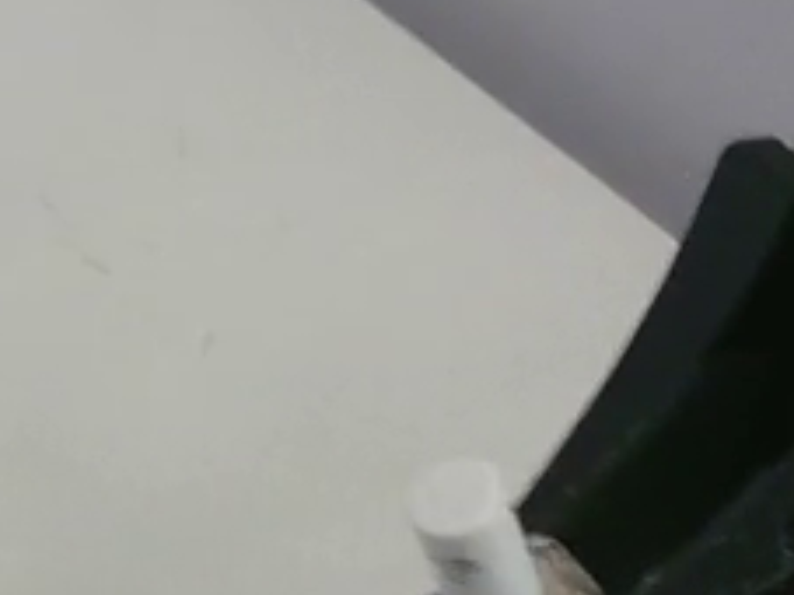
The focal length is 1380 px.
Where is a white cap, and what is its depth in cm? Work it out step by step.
Position in the image: (459, 505)
Edges: (435, 565), (523, 532)
Apparent span = √((523 − 435)² + (565 − 532)²) = 94 px
Real span ≈ 1.5 cm
Depth = focal length × real span ÷ apparent span = 1380 × 1.5 ÷ 94 = 22.0 cm
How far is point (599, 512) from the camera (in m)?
0.259
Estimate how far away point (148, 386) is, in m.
0.653
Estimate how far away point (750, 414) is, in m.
0.262
